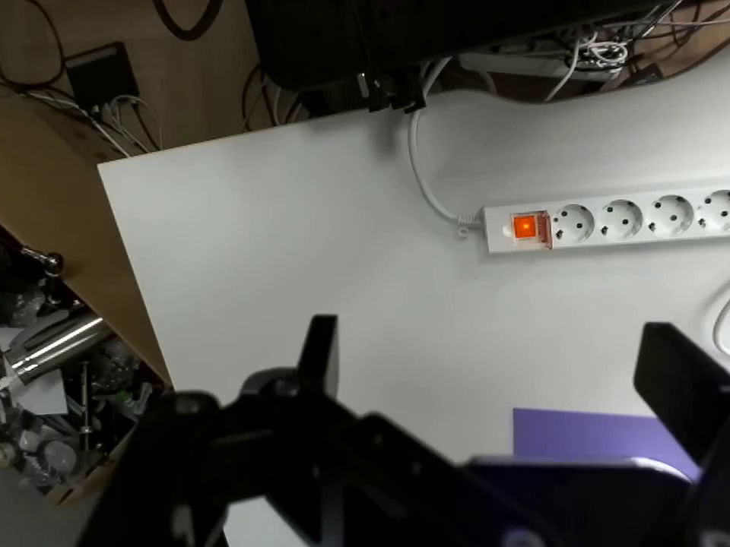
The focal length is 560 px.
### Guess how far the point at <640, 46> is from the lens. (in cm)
50.2 cm

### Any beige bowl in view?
nope

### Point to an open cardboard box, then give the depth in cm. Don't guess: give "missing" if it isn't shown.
<60, 191>, 147.2 cm

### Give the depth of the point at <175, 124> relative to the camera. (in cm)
154.1 cm

